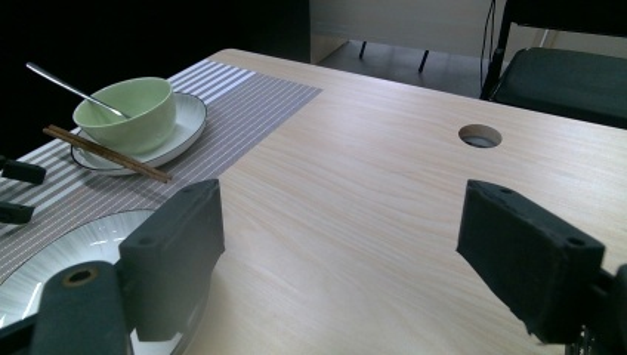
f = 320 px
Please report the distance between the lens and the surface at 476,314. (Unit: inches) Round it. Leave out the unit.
10
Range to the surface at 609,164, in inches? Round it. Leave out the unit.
13
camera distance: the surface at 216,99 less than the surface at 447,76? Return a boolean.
true
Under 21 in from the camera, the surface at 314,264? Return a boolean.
true
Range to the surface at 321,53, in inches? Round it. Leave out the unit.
83
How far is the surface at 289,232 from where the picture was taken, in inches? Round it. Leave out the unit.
13
